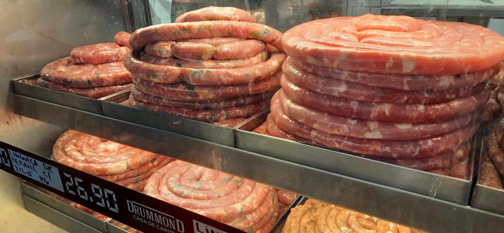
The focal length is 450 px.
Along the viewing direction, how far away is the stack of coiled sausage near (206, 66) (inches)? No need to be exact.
The depth is 29 in.
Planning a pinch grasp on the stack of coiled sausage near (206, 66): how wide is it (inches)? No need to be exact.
My estimate is 10 in.
